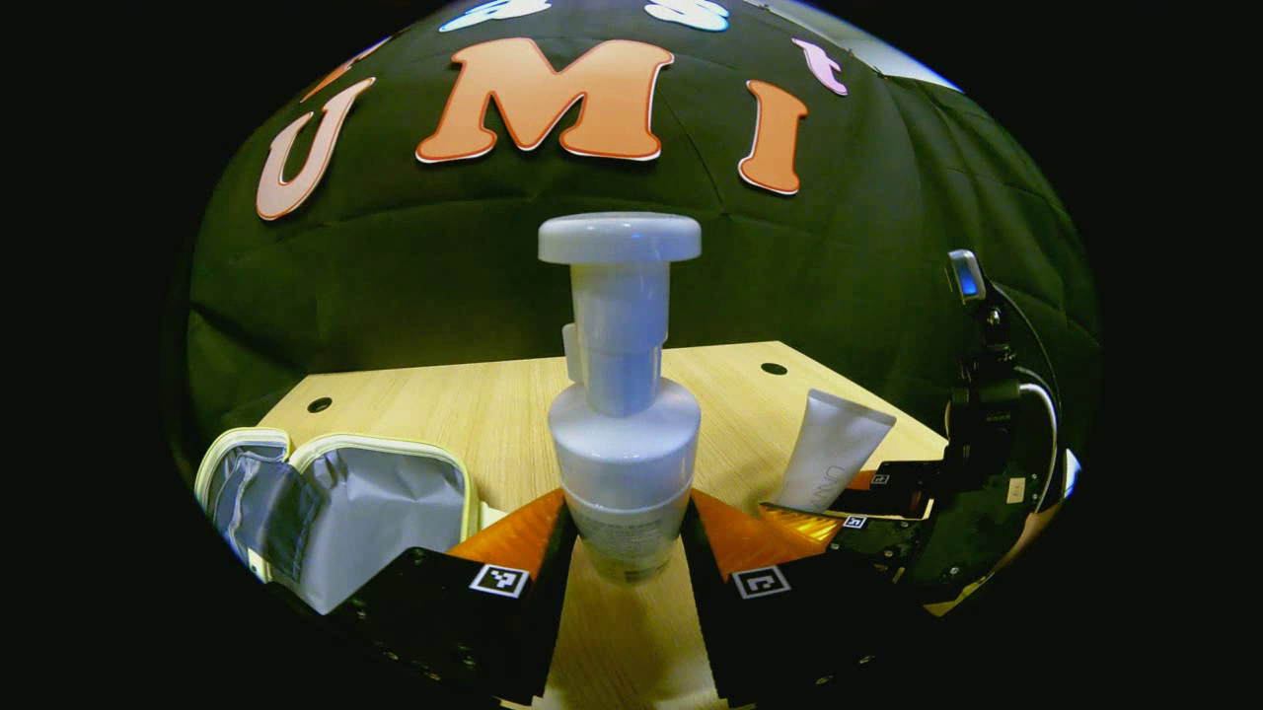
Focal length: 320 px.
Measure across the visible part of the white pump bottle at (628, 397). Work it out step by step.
Real span ≈ 4.3 cm
Opposite edges: (557, 397), (693, 397)
Span in the image = 693 − 557 = 136 px
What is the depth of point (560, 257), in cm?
6.7
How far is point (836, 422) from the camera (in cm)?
15.9
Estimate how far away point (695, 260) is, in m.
0.56
